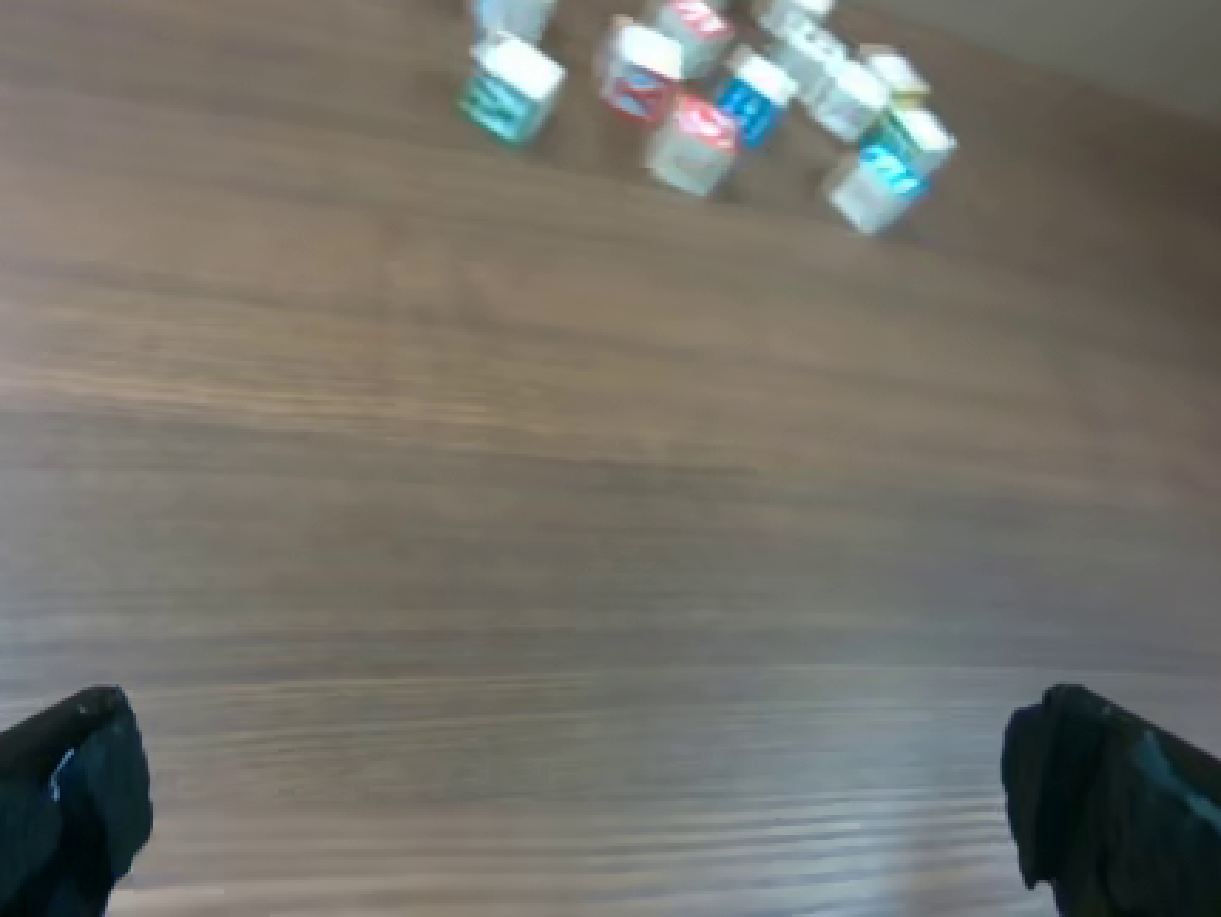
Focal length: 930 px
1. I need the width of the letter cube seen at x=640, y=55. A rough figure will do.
I'd put it at 4 centimeters.
